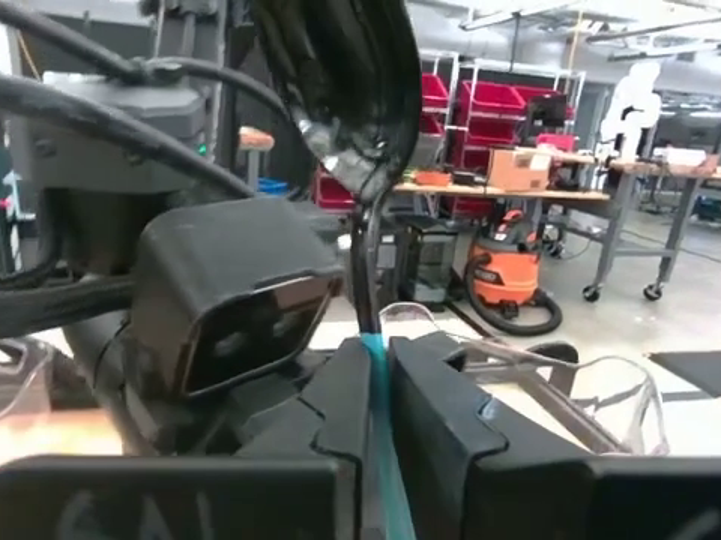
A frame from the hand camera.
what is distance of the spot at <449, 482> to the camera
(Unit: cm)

The z-distance from the camera to the spot at <449, 482> is 6.7 centimeters.

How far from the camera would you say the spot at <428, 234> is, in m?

Relative to the camera, the spot at <428, 234> sits at a depth of 2.969 meters.

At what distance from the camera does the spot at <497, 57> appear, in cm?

Measured from the camera, the spot at <497, 57> is 498.1 centimeters away.

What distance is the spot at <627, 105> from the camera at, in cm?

Along the camera's viewing axis, the spot at <627, 105> is 318.4 centimeters out.

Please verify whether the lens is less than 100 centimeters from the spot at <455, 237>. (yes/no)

no

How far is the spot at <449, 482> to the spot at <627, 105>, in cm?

The distance separating the spot at <449, 482> and the spot at <627, 105> is roughly 370.2 centimeters.

